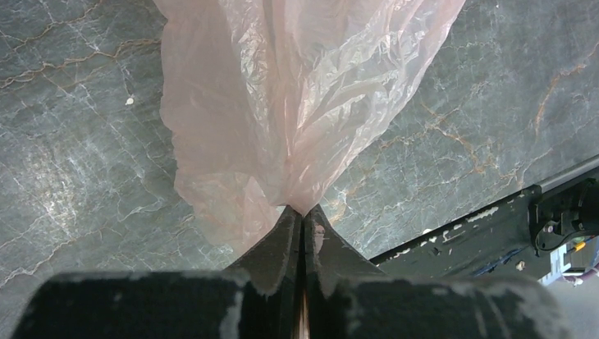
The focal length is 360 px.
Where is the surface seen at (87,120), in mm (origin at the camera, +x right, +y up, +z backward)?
(-118, 28, -199)

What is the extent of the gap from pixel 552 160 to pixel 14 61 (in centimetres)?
49.3

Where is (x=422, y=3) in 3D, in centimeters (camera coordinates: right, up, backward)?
(5.2, 7.1, -14.8)

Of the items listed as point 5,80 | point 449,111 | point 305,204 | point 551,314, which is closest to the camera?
point 551,314

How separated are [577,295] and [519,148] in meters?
0.250

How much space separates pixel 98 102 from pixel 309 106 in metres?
0.136

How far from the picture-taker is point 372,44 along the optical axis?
0.138 meters

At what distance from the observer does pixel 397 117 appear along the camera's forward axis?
29.4cm

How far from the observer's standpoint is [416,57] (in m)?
0.146

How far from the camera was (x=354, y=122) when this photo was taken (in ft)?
0.449

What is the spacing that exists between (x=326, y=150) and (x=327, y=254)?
5.3 centimetres

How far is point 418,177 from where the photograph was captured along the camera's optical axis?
1.024 feet

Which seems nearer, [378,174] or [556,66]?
[378,174]

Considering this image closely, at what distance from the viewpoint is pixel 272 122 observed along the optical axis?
138mm

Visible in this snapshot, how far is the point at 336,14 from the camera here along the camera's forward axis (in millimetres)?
134

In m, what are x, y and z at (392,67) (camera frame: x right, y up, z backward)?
(0.038, 0.041, -0.142)

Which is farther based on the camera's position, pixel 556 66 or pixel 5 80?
pixel 556 66

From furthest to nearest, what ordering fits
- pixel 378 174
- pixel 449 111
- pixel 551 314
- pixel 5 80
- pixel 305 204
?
pixel 449 111, pixel 378 174, pixel 5 80, pixel 305 204, pixel 551 314

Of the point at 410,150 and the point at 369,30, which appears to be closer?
the point at 369,30

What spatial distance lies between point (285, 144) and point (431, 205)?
0.761 ft

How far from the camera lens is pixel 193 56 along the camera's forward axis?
0.638ft

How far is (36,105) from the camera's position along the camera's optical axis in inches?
7.39

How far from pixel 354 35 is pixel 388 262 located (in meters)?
0.225
